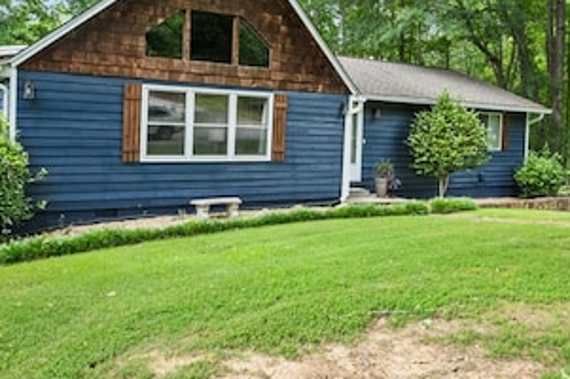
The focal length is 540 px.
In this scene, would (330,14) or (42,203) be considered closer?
(42,203)

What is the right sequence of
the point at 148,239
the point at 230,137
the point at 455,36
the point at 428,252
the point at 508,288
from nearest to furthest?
the point at 508,288
the point at 428,252
the point at 148,239
the point at 230,137
the point at 455,36

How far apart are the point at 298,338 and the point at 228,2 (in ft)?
25.2

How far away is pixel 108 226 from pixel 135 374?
5717 millimetres

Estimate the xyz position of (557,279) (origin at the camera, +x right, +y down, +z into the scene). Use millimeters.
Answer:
(2454, 775, 5031)

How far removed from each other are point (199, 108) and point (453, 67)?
22.7 metres

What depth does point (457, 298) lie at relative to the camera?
4.50 metres

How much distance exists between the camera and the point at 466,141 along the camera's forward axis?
1304 cm

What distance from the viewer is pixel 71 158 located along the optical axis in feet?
29.6

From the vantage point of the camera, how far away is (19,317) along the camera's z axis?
175 inches

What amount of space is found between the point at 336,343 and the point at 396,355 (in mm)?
401

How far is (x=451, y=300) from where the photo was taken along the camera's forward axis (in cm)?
446

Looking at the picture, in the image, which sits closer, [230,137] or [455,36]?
[230,137]

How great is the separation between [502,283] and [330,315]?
5.78 feet

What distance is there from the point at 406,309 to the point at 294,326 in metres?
0.91

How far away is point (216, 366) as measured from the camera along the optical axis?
3.39m

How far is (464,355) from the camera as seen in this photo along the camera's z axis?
3448 millimetres

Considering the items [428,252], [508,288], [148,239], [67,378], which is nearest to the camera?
[67,378]

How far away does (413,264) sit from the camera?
5.70 meters

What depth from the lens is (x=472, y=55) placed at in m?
26.4

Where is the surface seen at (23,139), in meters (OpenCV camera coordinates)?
(-4.14, -0.83, 8.49)

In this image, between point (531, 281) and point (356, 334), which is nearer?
point (356, 334)

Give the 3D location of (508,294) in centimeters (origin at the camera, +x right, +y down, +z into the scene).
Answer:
(182, 82, 457)
